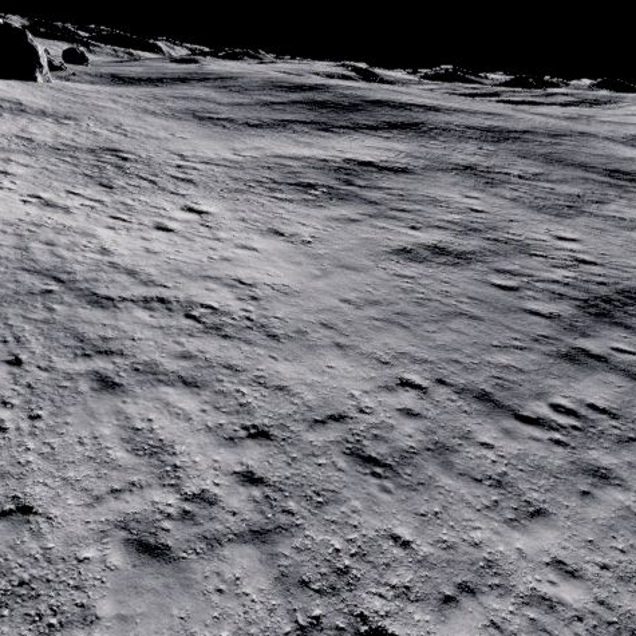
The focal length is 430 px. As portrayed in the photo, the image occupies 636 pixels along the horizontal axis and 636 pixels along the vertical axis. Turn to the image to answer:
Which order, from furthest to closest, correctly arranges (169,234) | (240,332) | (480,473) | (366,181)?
(366,181)
(169,234)
(240,332)
(480,473)

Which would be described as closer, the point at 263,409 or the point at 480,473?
the point at 480,473

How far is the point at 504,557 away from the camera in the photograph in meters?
7.74

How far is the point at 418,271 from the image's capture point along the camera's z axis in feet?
58.4

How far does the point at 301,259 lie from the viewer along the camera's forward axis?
1781 centimetres

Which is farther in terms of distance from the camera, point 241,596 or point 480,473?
point 480,473

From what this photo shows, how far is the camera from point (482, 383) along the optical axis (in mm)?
11776

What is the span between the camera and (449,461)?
9.42 metres

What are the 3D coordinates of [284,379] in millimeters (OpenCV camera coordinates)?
(-809, 1500, 11073)

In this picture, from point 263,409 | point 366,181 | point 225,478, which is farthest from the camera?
point 366,181

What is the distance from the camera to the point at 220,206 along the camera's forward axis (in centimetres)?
2247

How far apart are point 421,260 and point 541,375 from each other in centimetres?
801

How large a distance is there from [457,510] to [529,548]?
134cm

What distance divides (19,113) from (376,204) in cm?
3238

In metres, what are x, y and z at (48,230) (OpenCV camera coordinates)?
(-10.14, -3.38, 16.67)

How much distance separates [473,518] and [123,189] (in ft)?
72.9

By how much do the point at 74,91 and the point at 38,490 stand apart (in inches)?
2263

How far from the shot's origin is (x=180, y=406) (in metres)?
9.89

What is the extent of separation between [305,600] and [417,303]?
10.5m

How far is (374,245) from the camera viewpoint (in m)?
19.9

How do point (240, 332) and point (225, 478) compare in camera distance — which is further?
point (240, 332)

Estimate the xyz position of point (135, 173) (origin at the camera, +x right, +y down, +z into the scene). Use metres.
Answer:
(-10.89, -8.82, 25.85)

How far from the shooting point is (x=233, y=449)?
9.09 metres
